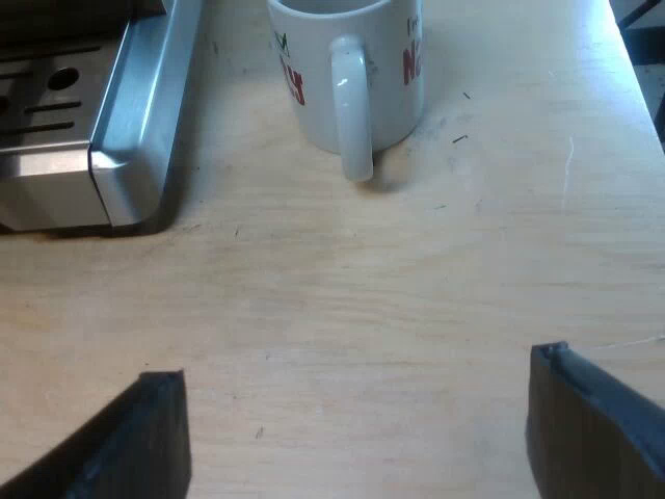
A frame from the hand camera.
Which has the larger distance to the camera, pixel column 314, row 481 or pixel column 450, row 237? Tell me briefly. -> Pixel column 450, row 237.
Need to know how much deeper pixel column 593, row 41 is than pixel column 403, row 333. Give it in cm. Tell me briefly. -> About 9.8 centimeters.
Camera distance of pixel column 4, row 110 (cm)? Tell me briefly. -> Roughly 35.3 centimeters.
